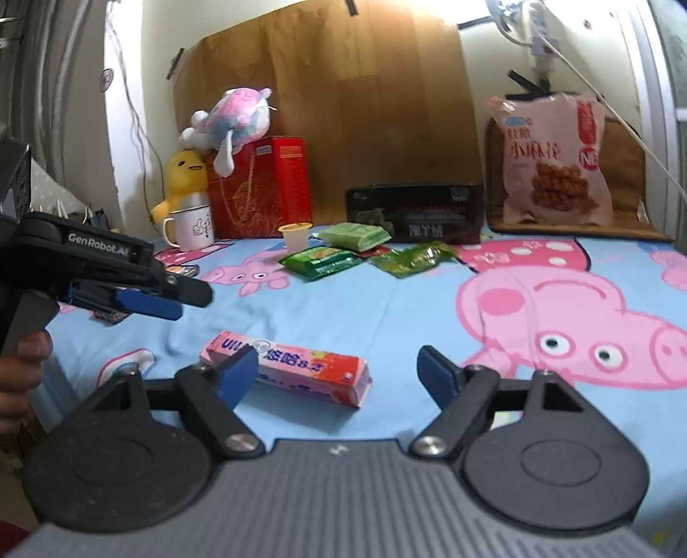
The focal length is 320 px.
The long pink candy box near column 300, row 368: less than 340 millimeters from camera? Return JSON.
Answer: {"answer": true}
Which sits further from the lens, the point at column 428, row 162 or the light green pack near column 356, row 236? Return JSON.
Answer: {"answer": "point at column 428, row 162"}
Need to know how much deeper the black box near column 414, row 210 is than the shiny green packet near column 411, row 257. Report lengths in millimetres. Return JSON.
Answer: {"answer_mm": 74}
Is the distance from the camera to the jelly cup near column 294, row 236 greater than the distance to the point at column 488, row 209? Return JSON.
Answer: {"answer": false}
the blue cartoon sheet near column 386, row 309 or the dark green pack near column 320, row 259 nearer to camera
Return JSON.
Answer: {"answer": "blue cartoon sheet"}
